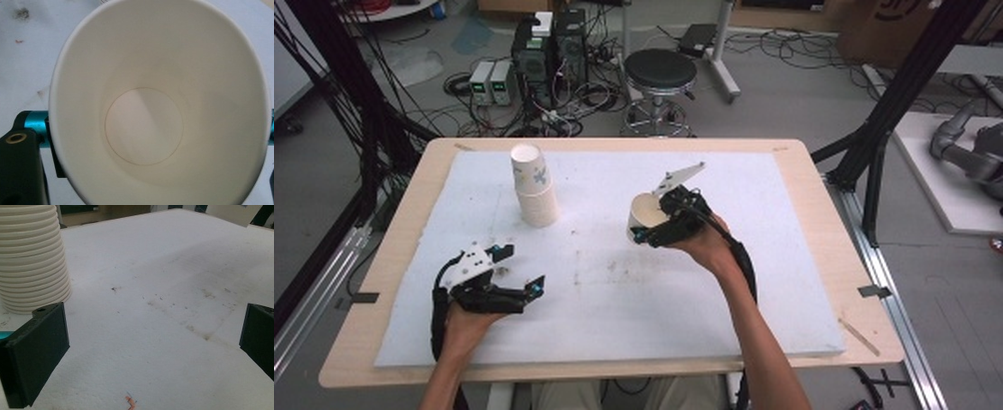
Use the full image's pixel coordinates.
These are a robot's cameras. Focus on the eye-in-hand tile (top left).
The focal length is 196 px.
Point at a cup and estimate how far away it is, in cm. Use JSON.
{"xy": [159, 112], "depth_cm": 11.8}
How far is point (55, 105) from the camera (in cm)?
6.9
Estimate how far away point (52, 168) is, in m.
0.192
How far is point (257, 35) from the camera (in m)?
0.272
